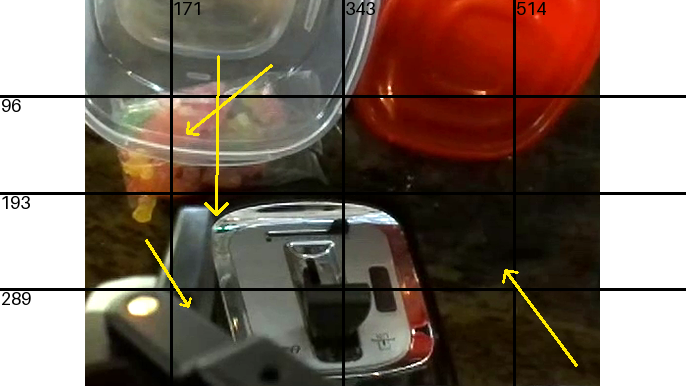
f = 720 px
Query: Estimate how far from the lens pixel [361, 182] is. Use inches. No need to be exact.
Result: 21
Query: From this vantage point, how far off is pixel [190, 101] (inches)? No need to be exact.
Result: 16
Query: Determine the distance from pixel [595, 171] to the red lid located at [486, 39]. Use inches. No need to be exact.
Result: 6
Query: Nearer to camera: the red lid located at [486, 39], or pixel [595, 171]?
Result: red lid located at [486, 39]
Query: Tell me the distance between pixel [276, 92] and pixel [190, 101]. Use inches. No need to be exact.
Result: 2
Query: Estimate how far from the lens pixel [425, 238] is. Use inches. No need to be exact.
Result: 23
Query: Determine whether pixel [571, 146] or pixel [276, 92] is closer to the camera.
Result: pixel [276, 92]
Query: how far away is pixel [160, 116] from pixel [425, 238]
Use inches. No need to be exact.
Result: 10
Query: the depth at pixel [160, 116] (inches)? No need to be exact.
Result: 15
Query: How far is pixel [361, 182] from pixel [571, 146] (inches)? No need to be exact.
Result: 6
